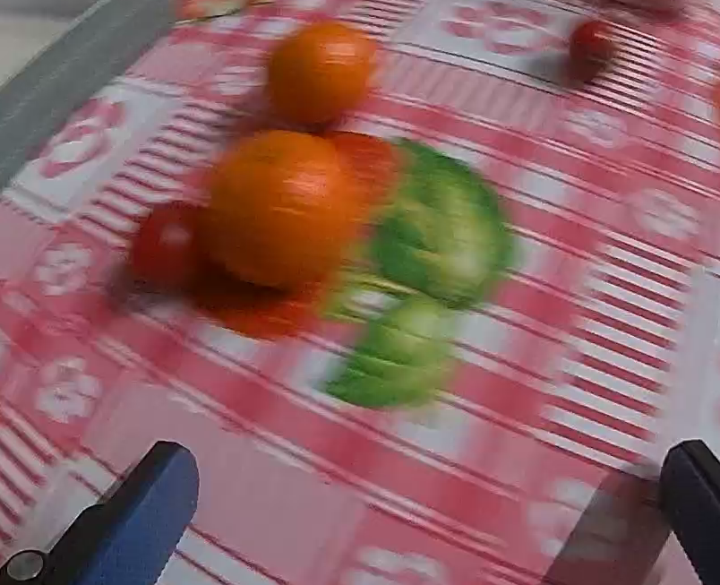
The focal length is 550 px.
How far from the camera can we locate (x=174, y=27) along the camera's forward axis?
0.227 m

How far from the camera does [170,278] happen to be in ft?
0.439

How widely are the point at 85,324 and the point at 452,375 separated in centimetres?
10.2

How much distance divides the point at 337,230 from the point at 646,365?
81mm

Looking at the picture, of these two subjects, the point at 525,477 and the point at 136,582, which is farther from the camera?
the point at 525,477

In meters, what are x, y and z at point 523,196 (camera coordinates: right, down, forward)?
(0.047, -0.028, 0.152)

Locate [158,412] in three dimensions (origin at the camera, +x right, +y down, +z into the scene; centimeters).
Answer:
(-5.0, 2.9, 12.7)

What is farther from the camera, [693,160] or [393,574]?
[693,160]

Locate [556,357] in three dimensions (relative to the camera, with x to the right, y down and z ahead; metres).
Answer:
(0.047, 0.016, 0.125)

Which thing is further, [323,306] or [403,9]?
[403,9]

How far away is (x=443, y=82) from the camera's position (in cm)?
18.3

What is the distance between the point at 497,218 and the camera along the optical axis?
0.148 metres

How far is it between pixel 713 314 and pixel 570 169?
0.062 m

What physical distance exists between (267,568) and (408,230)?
93mm

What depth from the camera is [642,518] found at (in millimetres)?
101

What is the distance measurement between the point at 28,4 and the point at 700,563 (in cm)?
40.0

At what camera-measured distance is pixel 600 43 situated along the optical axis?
6.50 inches

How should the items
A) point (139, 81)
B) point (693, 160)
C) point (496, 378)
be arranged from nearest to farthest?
point (496, 378)
point (693, 160)
point (139, 81)

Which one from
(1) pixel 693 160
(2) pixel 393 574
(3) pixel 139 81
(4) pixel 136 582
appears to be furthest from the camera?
(3) pixel 139 81

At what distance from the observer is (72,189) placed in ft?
0.571

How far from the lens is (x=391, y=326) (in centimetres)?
13.4

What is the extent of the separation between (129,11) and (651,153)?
211mm

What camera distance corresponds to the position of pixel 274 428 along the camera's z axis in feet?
0.403
